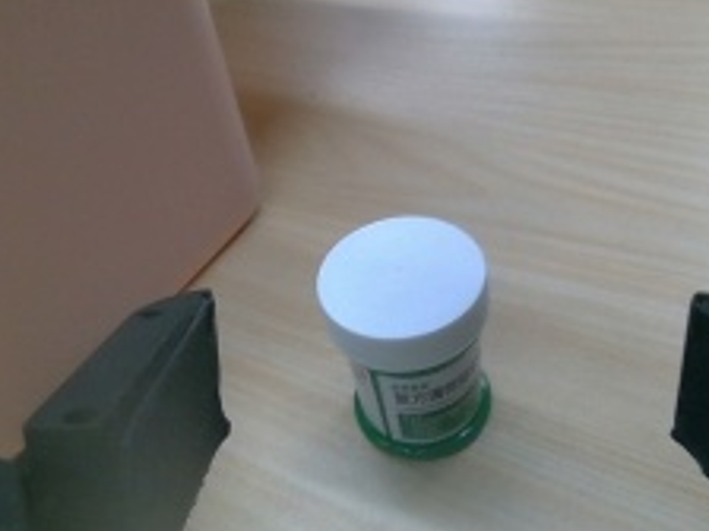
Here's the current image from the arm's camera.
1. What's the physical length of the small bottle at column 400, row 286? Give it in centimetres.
About 6.3 centimetres.
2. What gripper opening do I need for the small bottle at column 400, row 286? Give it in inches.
The small bottle at column 400, row 286: about 1.3 inches.
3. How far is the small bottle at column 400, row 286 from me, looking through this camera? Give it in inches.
It's about 6.3 inches away.
